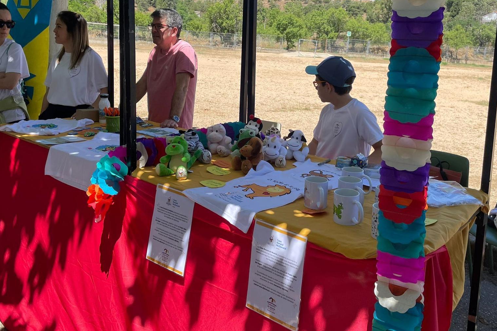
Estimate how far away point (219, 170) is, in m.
2.26
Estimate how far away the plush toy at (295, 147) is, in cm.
250.8
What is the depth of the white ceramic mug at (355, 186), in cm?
180.7
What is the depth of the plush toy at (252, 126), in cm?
257.0
